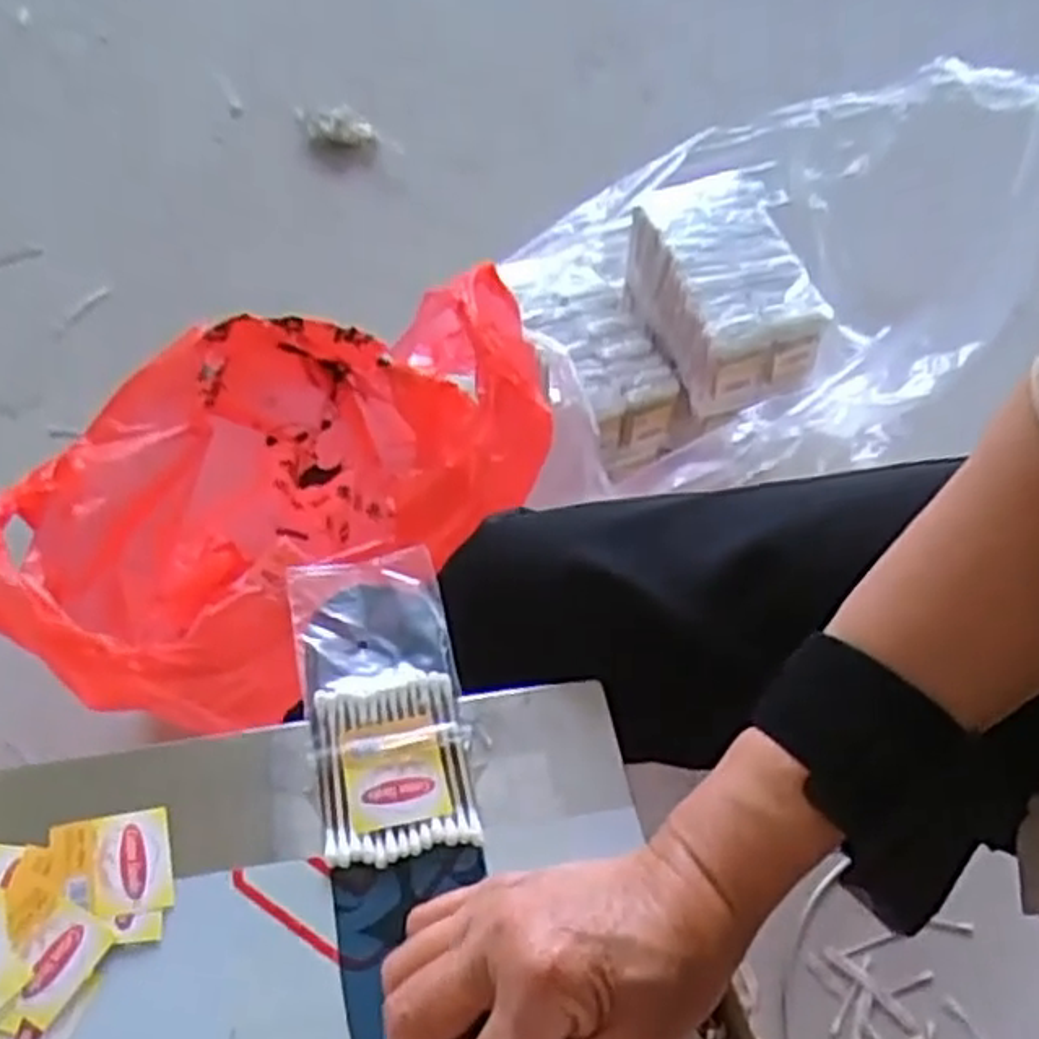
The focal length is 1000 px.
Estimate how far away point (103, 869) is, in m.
0.38
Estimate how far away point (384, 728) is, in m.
0.42
